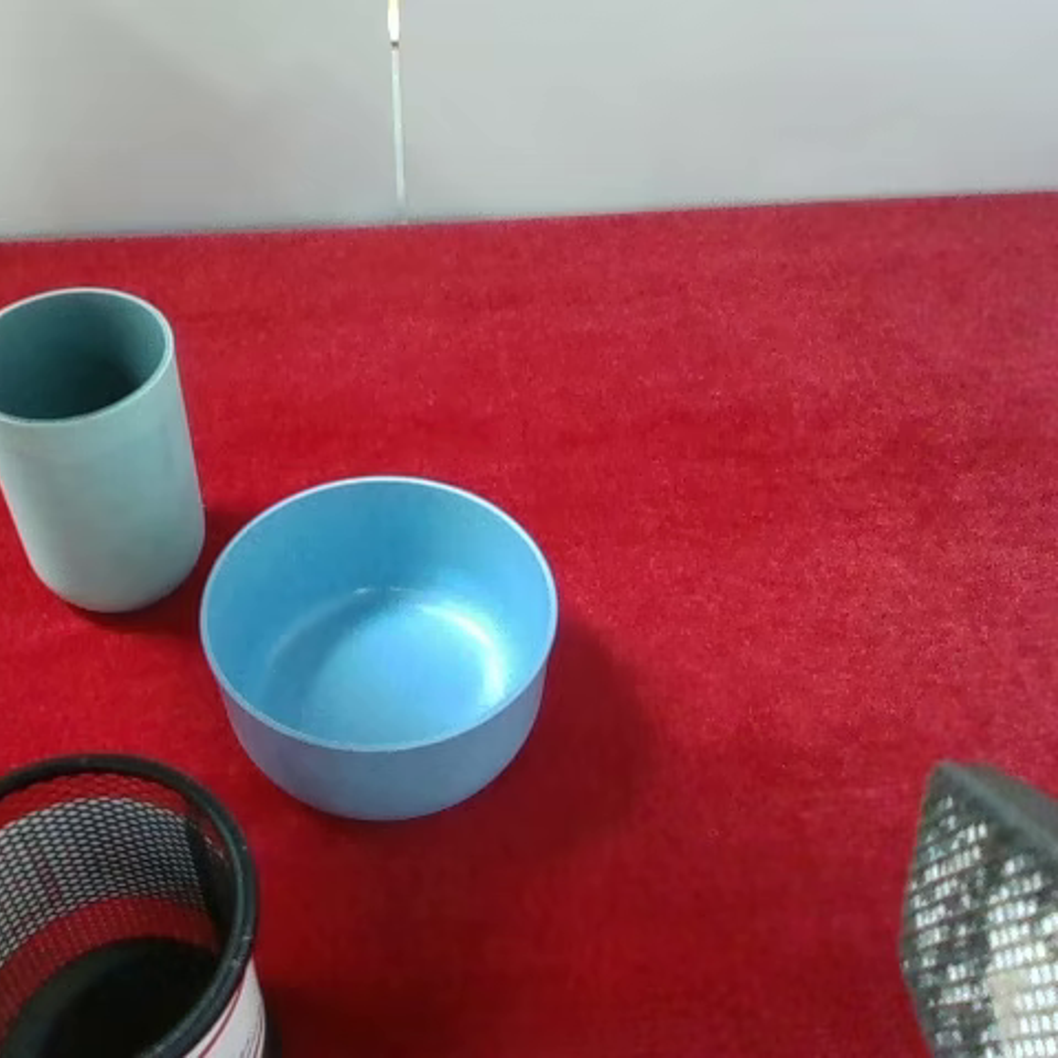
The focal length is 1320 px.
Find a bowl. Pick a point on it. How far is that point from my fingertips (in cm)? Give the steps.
Where the fingertips would meet: pixel (399, 878), depth ≈ 12.0 cm
Bowl: pixel (380, 640), depth ≈ 44.5 cm
Forward = object depth - fingertip depth = 44.5 - 12.0 = 32.5 cm
Right of the fingertips ≈ 0.6 cm
Down from the fingertips ≈ 0.4 cm
Straight-line distance = sqrt(forward^2 + right^2 + down^2) = sqrt(32.5^2 + 0.6^2 + 0.4^2) = 32.5 cm
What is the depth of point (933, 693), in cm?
42.3
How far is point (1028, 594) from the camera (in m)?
0.449
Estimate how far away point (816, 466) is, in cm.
49.8
